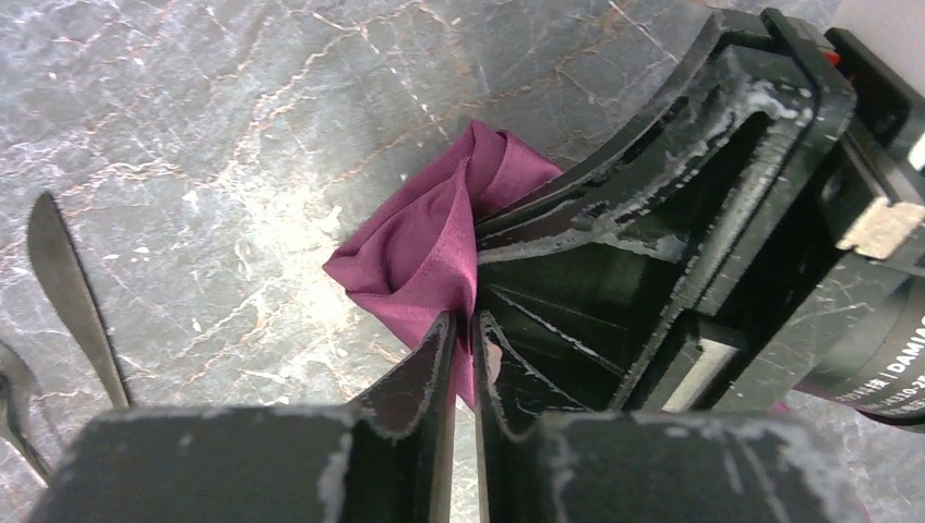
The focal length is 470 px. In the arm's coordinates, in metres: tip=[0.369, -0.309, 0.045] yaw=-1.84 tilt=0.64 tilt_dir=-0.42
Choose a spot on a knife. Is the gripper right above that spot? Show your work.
Knife: pixel (52, 255)
Spot straight below the gripper: (454, 290)
Error right in the image ~ -0.138 m
Error up in the image ~ 0.018 m
Image right, in the arm's axes = (cos(yaw), sin(yaw)) = (cos(-1.84), sin(-1.84)) = (-0.266, -0.964)
Image up, in the arm's axes = (-sin(yaw), cos(yaw)) = (0.964, -0.266)
Move = error right * image right + error up * image up = -0.138 * (-0.266, -0.964) + 0.018 * (0.964, -0.266) = (0.054, 0.128) m
Target = tip + move = (0.369, -0.309) + (0.054, 0.128) = (0.423, -0.181) m
Length of the move = sqrt(0.054**2 + 0.128**2) = 0.139 m
Lined up (within 0.02 m)? 0.139 >= 0.02, so no
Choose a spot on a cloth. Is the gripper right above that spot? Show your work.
Cloth: pixel (403, 266)
Spot straight below the gripper: (454, 290)
Error right in the image ~ -0.019 m
Error up in the image ~ 0.017 m
Image right, in the arm's axes = (cos(yaw), sin(yaw)) = (cos(-1.84), sin(-1.84)) = (-0.266, -0.964)
Image up, in the arm's axes = (-sin(yaw), cos(yaw)) = (0.964, -0.266)
Move = error right * image right + error up * image up = -0.019 * (-0.266, -0.964) + 0.017 * (0.964, -0.266) = (0.021, 0.014) m
Target = tip + move = (0.369, -0.309) + (0.021, 0.014) = (0.390, -0.295) m
Length of the move = sqrt(0.021**2 + 0.014**2) = 0.025 m
Lined up (within 0.02 m)? 0.025 >= 0.02, so no
